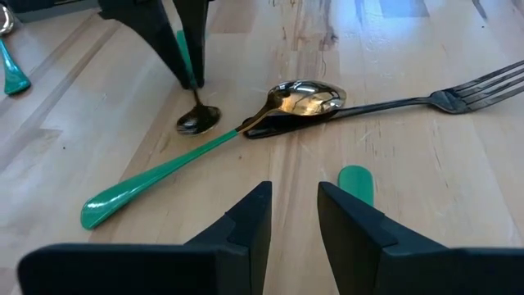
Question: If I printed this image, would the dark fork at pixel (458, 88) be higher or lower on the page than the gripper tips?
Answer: higher

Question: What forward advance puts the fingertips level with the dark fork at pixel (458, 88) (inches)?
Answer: 4.0 inches

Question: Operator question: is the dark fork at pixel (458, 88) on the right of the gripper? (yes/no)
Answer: yes

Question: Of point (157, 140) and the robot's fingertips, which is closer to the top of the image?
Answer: point (157, 140)

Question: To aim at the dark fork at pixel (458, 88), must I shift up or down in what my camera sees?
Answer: up

